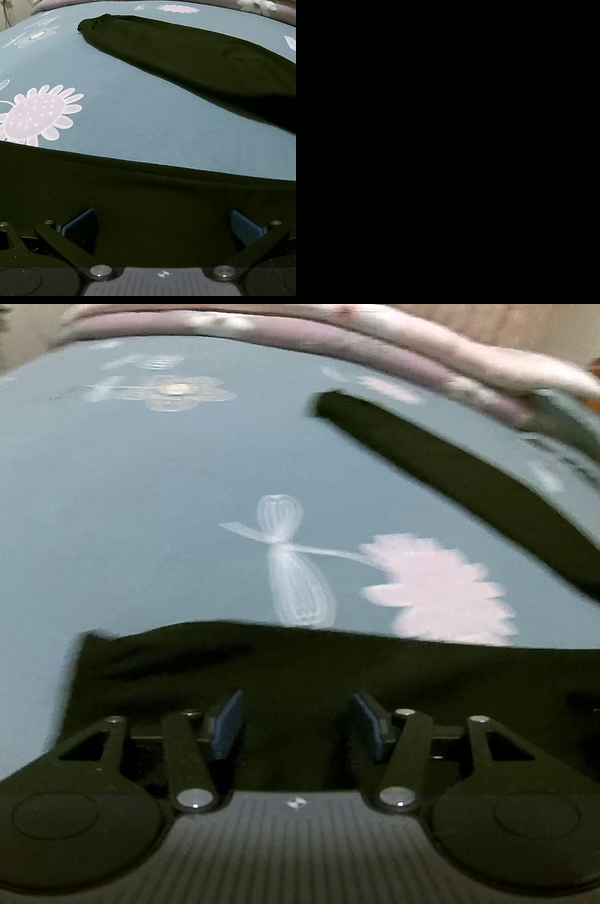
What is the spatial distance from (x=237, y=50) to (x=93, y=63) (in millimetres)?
240

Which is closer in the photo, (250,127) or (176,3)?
(250,127)

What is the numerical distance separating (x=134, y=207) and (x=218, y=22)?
1.742 feet

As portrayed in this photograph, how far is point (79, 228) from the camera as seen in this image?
10.7cm

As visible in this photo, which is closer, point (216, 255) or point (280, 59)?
point (216, 255)

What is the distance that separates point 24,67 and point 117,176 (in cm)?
35.2

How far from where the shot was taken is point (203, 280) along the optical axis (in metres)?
0.050

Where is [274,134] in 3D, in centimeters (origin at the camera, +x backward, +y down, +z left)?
(-18.2, -1.5, -12.5)

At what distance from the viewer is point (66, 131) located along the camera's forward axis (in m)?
0.207

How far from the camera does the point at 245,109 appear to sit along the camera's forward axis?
0.676ft

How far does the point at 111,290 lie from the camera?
0.047 meters

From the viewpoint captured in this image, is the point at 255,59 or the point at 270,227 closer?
the point at 270,227

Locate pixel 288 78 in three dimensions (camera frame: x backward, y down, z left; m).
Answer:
(-0.250, -0.108, -0.206)

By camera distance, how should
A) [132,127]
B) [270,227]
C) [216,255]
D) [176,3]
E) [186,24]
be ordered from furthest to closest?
1. [176,3]
2. [186,24]
3. [132,127]
4. [216,255]
5. [270,227]

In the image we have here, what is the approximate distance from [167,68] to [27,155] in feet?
0.657

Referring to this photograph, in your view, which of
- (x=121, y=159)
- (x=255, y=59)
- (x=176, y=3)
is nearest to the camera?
(x=121, y=159)

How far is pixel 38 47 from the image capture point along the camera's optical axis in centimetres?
42.6

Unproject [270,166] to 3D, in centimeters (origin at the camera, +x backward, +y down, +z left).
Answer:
(-15.7, 1.5, -10.4)

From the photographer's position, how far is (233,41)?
0.339m

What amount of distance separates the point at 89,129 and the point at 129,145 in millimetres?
50

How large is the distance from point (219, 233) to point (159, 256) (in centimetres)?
3.9

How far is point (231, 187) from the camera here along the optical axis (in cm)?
13.6

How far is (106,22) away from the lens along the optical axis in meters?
0.435
